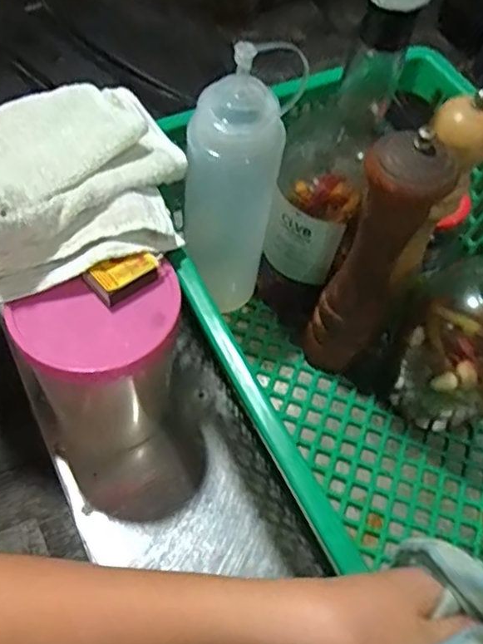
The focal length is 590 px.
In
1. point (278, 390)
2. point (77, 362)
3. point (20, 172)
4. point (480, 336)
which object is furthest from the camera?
point (278, 390)

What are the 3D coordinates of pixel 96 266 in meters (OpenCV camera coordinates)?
(-0.113, -0.041, 0.453)

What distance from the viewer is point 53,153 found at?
49.2 centimetres

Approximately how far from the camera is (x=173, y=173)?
508 millimetres

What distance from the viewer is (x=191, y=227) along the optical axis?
619 mm

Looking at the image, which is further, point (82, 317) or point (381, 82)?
point (381, 82)

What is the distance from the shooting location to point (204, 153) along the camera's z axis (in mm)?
526

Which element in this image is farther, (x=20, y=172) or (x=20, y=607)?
(x=20, y=172)

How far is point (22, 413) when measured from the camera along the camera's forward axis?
5.252ft

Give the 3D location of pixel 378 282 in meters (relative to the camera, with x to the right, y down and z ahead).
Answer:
(0.117, -0.030, 0.545)

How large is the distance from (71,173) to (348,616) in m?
0.38

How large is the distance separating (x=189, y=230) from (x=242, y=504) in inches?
11.12

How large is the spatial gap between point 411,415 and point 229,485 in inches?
7.96

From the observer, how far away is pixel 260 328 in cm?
67.1

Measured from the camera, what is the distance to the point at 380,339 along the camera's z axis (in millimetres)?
673

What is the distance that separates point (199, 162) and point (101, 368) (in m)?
0.21

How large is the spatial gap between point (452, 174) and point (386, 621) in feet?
1.03

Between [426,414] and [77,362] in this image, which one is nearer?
[77,362]

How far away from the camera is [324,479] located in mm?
570

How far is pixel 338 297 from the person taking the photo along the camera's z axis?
0.57 meters

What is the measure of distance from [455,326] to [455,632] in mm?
314

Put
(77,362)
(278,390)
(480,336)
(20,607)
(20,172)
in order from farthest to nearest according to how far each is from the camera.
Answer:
(278,390)
(480,336)
(20,172)
(77,362)
(20,607)

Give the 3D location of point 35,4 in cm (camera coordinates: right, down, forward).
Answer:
(-43.2, -64.3, 128.1)
